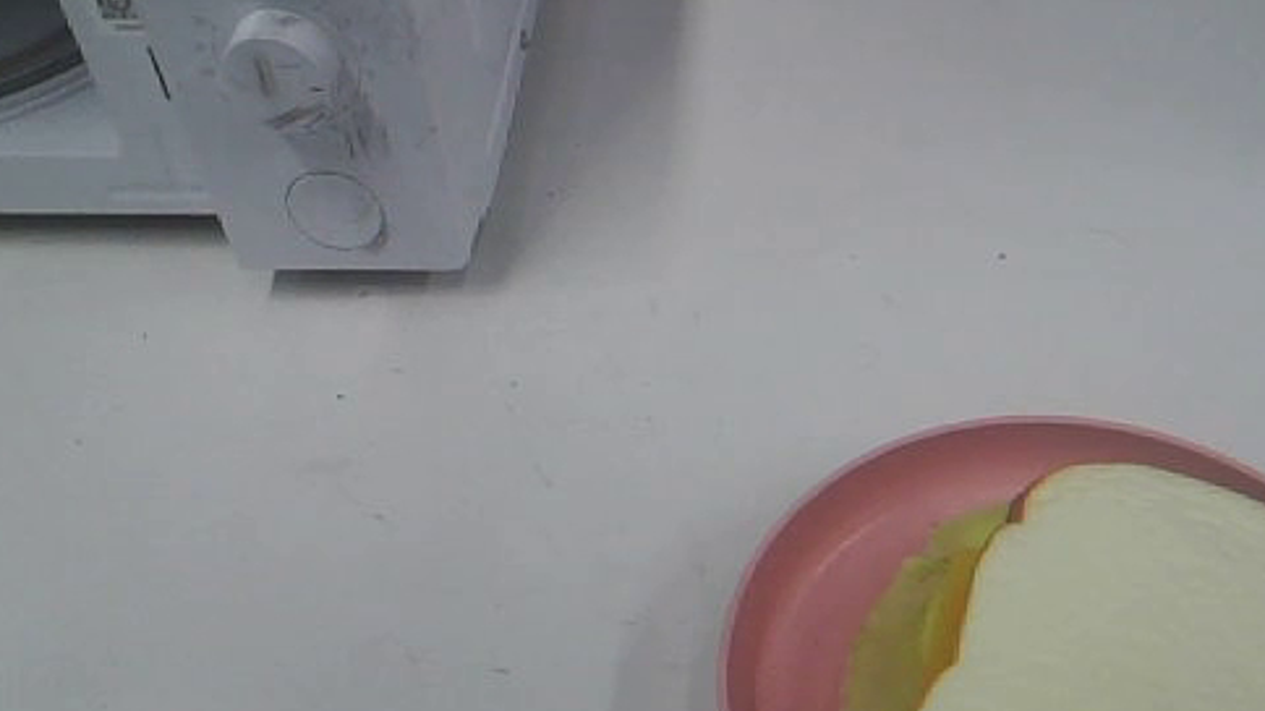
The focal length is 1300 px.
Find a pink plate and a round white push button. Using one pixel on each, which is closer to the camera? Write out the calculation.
Pink plate: pixel (835, 550), depth: about 43.1 cm
Round white push button: pixel (335, 210), depth: about 49.8 cm
Comparison: 43.1 < 49.8
Closer to the camera: pink plate
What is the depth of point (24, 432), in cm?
49.4
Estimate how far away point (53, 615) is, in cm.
43.9
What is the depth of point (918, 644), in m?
0.397
